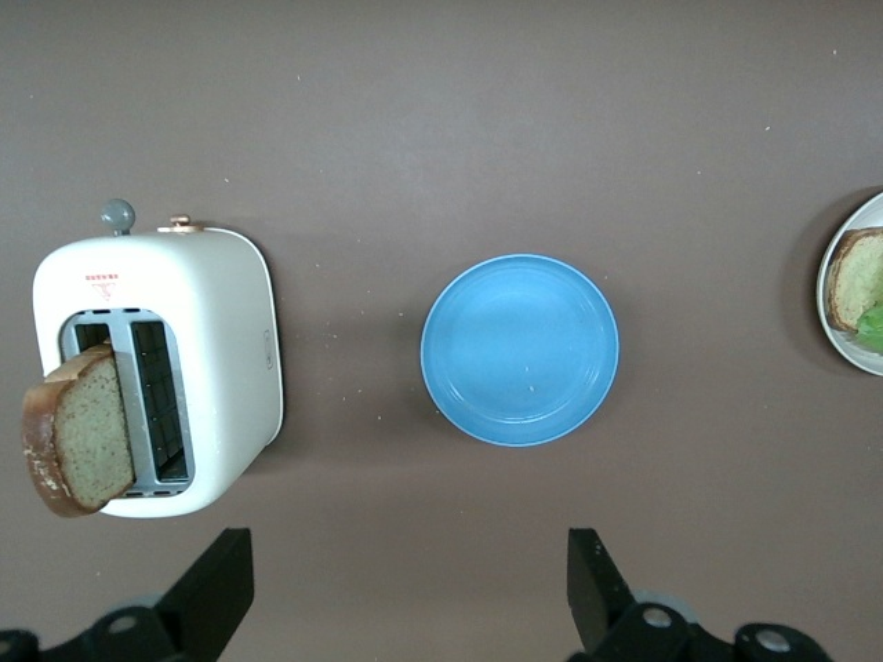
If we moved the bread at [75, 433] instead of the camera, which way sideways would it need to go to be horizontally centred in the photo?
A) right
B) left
A
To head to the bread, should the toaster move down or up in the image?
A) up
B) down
B
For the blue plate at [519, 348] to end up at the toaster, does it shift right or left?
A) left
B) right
A
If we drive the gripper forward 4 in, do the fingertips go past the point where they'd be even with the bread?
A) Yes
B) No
B
